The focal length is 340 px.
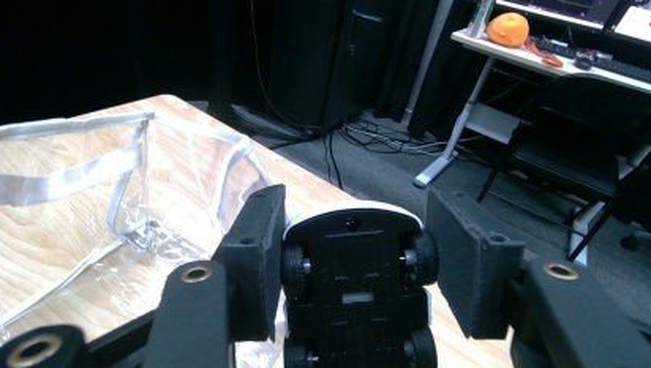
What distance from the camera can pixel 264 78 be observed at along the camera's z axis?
164.6 centimetres

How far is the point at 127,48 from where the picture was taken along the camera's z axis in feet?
4.162

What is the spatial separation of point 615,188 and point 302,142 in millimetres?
1320

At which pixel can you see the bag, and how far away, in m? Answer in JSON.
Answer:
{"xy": [86, 187], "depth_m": 0.328}

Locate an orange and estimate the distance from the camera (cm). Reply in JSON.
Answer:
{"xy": [506, 29], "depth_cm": 123.2}

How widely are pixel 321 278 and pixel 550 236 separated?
1790mm

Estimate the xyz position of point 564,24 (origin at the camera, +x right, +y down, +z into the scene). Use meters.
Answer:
(0.996, -0.664, 1.417)

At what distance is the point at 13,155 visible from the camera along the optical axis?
261 millimetres

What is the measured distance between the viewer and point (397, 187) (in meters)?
1.652

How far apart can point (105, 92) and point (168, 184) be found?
1.040 m

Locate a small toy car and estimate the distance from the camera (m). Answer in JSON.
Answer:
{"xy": [356, 285], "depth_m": 0.092}

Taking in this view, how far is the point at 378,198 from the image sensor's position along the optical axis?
1.555 metres

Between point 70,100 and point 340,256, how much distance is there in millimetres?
1447

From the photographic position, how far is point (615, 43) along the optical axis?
4.559 feet

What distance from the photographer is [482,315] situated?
73mm

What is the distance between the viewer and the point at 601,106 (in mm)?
1097

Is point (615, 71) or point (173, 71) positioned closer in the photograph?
point (615, 71)

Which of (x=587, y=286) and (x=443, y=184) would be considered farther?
(x=443, y=184)

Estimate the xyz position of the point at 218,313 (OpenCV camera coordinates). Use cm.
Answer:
(-1.7, 2.1, 5.5)

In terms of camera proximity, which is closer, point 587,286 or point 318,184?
point 587,286
